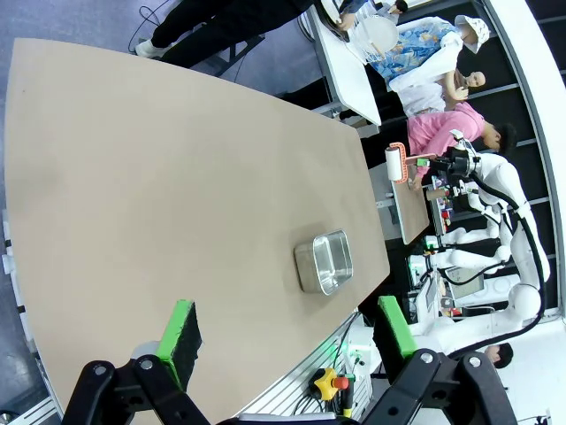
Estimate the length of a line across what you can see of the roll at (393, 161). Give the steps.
Actual size ≈ 10.2 cm
Edge pixels: (392, 148), (396, 180)
Size in the image = sqrt((396 - 392)^2 + (180 - 148)^2) = 32 px
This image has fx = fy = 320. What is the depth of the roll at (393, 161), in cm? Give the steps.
Depth = focal length * actual size / size in the image = 320 * 10.2 / 32 = 102.0 cm
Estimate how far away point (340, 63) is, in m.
1.368
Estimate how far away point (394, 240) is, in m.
2.200
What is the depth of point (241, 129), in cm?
62.3
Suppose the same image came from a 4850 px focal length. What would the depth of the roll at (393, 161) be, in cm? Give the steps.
Depth = focal length * actual size / size in the image = 4850 * 10.2 / 32 = 1545.9 cm
